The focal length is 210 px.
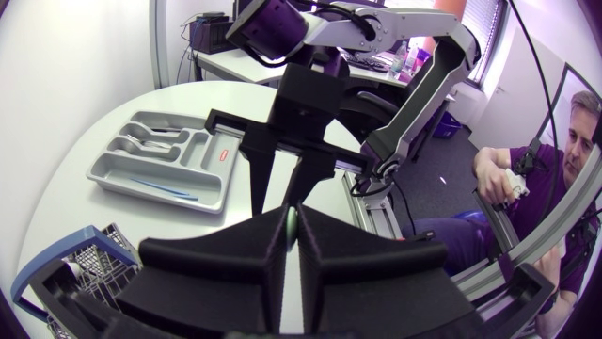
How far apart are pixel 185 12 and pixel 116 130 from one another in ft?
3.487

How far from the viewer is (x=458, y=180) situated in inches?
68.56

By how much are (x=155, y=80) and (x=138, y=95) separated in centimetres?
25.2

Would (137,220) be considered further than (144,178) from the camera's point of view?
No

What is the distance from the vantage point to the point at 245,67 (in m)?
1.021

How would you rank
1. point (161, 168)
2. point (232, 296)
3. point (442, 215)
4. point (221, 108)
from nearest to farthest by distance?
point (232, 296)
point (161, 168)
point (221, 108)
point (442, 215)

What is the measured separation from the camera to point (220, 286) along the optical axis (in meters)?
0.039

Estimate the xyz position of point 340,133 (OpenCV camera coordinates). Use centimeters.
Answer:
(15.9, -6.6, 67.8)

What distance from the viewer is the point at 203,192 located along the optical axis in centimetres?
42.9

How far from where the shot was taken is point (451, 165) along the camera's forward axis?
1.919 m

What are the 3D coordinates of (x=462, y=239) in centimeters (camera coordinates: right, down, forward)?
(67.0, 33.8, 58.9)

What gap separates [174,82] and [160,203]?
1090 mm

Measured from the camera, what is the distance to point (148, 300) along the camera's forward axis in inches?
1.15

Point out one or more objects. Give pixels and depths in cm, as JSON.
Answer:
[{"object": "organizer", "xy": [161, 168], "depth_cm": 41.2}]

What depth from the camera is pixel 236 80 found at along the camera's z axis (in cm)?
99.6

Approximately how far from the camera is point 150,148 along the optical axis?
1.528 feet

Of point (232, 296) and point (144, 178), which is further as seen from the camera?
point (144, 178)

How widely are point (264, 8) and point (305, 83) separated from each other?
9.1cm
